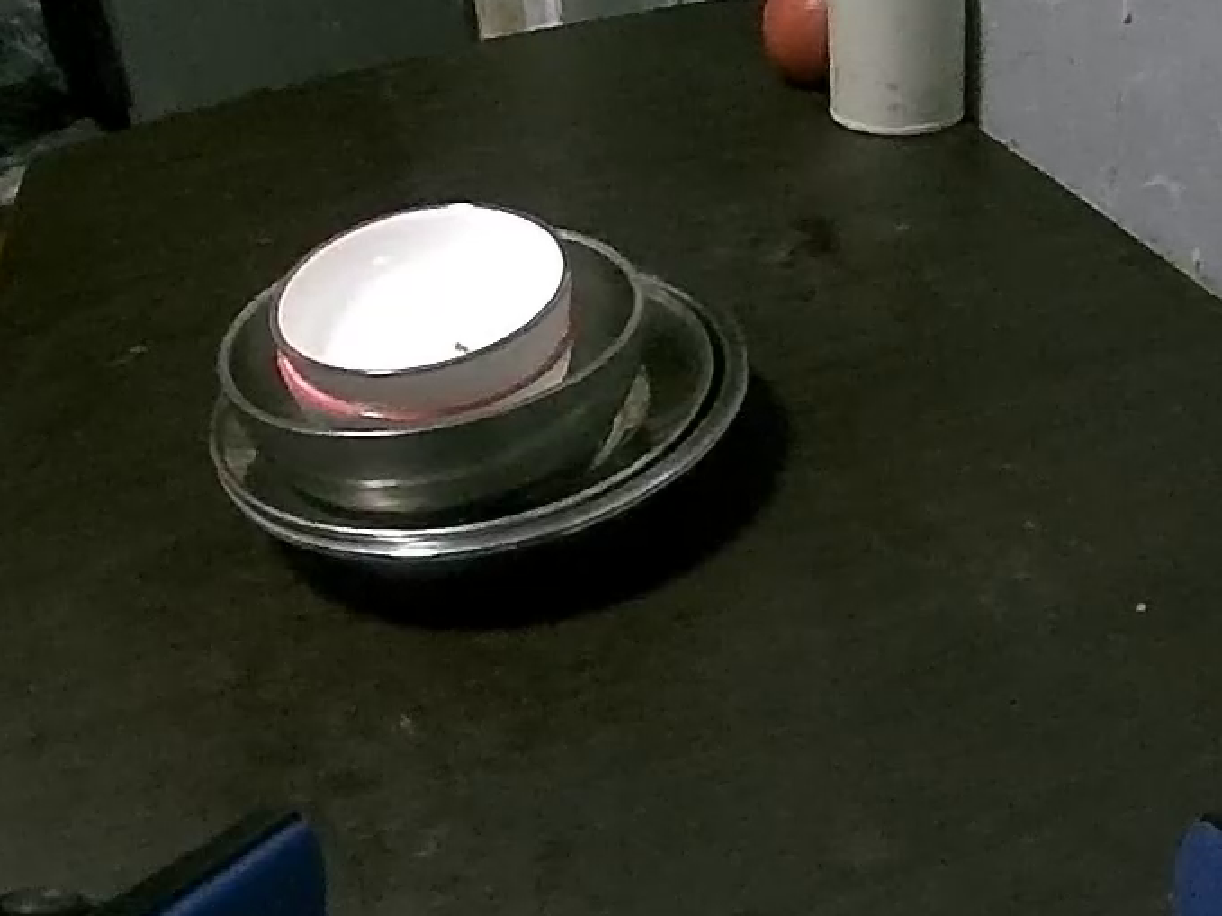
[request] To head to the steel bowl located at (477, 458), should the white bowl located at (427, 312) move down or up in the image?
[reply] Down
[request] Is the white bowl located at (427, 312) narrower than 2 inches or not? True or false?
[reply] False
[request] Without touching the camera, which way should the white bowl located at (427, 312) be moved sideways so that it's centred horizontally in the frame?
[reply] Right
